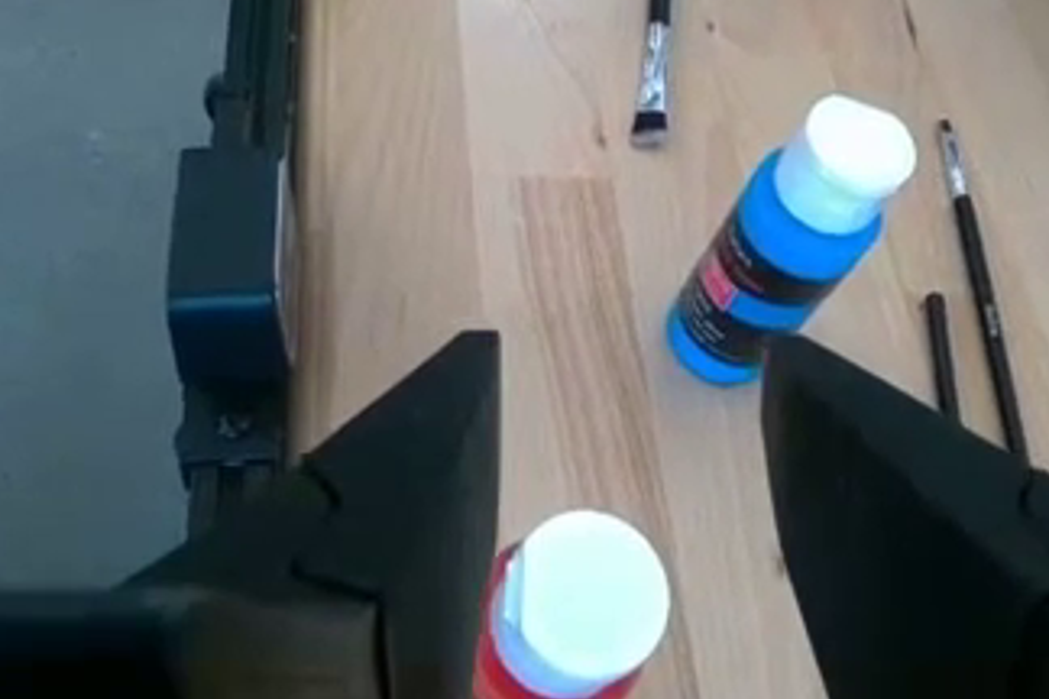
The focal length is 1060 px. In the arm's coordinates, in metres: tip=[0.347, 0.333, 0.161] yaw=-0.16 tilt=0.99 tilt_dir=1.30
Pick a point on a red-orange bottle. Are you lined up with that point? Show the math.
Red-orange bottle: pixel (564, 616)
Where the gripper would land if lowered vertically: (537, 580)
Offset right in the image ≈ 0.004 m
Offset up in the image ≈ -0.005 m
Image right, in the arm's axes = (cos(yaw), sin(yaw)) = (cos(-0.16), sin(-0.16)) = (0.987, -0.159)
Image up, in the arm's axes = (-sin(yaw), cos(yaw)) = (0.159, 0.987)
Move = offset right * image right + offset up * image up = 0.004 * (0.987, -0.159) + (-0.005) * (0.159, 0.987) = (0.003, -0.006) m
New position = tip + move = (0.347, 0.333) + (0.003, -0.006) = (0.350, 0.327) m
Distance to move = sqrt(0.003^2 + (-0.006)^2) = 0.007 m
Lined up (within 0.02 m)? 0.007 < 0.02, so yes
